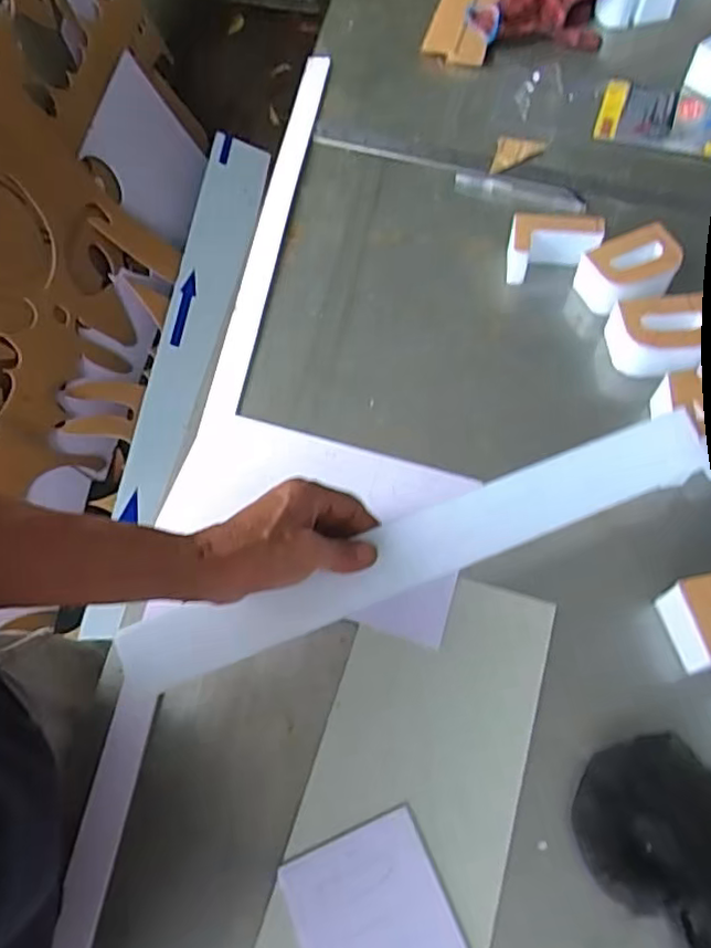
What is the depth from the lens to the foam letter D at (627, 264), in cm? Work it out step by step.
Opposite edges: (574, 290), (681, 247)
True size across the line of sight ≈ 10.7 cm
Apparent size = √((681 − 574)² + (290 − 247)²) = 115 px
Focal length ≈ 680 px
Distance = focal length × true size / apparent size = 680 × 10.7 / 115 = 63.3 cm
